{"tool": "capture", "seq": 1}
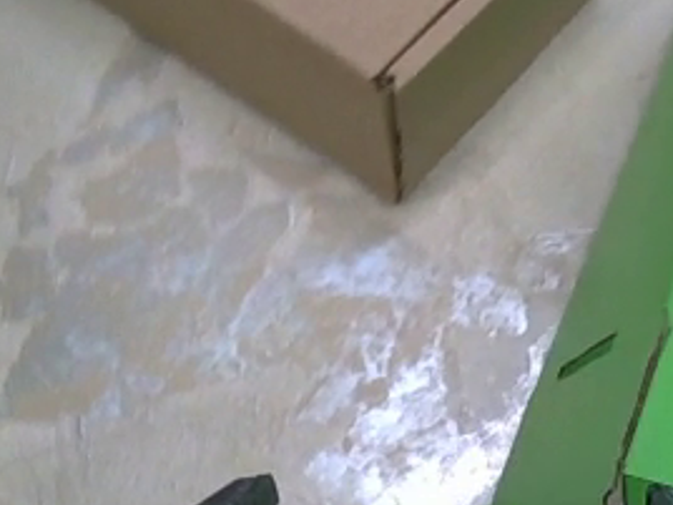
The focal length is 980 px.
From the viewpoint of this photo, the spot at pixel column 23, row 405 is 24.3cm away.
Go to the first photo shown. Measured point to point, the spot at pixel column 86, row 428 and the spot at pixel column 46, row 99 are 9.2cm apart.
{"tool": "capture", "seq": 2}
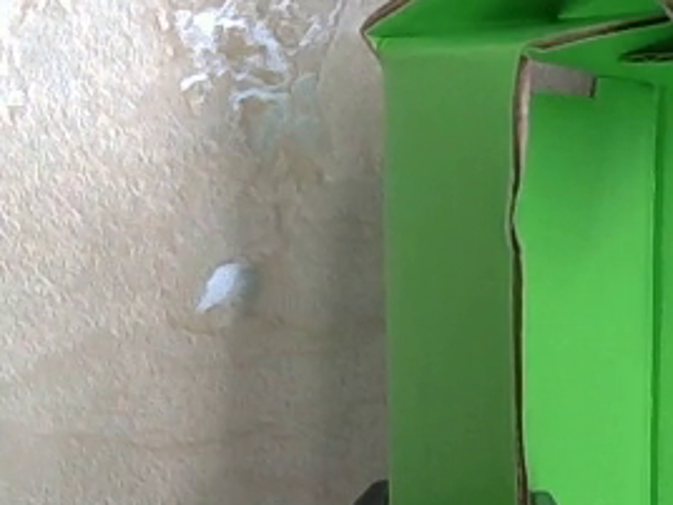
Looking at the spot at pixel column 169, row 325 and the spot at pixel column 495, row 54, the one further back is the spot at pixel column 169, row 325.
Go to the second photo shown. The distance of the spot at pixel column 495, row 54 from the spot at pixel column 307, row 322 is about 7.3cm.
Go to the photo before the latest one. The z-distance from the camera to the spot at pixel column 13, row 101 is 28.0cm.
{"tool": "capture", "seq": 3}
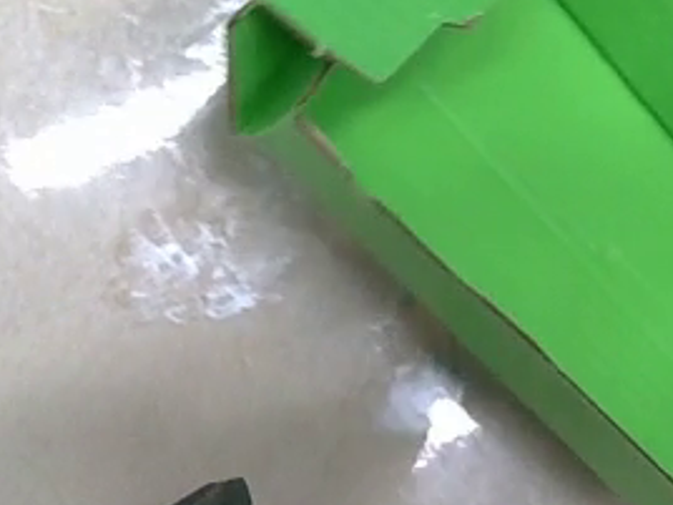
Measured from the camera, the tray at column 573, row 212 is 19.9cm away.
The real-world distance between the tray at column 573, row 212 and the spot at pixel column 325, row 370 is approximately 6.0cm.
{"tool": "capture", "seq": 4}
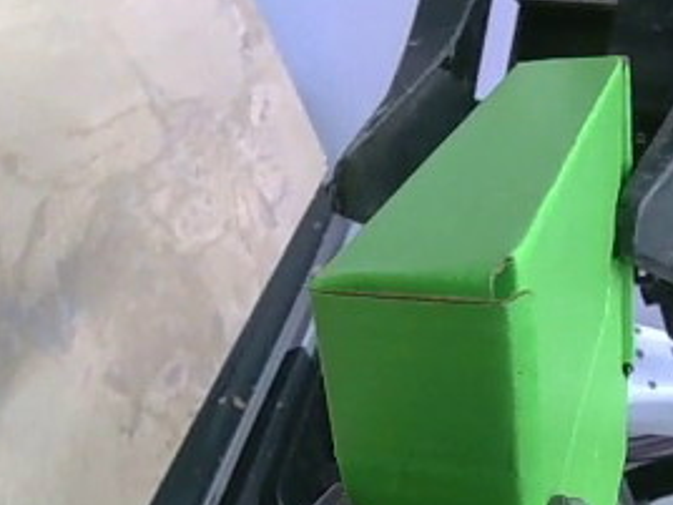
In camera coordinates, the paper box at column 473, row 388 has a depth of 11.0cm.
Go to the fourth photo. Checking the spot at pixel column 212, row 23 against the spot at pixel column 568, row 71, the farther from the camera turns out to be the spot at pixel column 212, row 23.
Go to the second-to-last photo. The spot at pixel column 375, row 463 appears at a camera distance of 19.9cm.
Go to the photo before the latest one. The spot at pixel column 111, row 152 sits 19.1cm from the camera.
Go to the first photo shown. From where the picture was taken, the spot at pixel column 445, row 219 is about 25.4cm away.
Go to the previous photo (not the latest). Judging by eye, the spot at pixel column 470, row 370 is 20.4cm from the camera.
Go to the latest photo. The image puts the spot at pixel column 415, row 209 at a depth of 13.0cm.
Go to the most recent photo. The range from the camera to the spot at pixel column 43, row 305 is 37.6cm.
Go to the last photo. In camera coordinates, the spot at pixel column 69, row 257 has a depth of 40.2cm.
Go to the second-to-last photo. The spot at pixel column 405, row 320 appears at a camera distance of 20.2cm.
